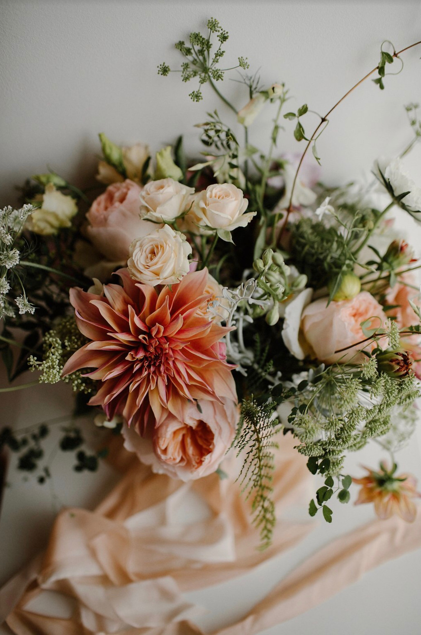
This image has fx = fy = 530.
<question>What's the actual width across the wilting orange dahlia located at (150, 348) (m)? Number only.</question>
<answer>0.126</answer>
<question>Let's figure out how wide the green foliage sprig located at (203, 59) is. Report lengths in m. Number only.</question>
<answer>0.062</answer>
<question>Which of the green foliage sprig located at (203, 59) or the wilting orange dahlia located at (150, 348) is the shorter distance from the camera?</question>
<answer>wilting orange dahlia</answer>
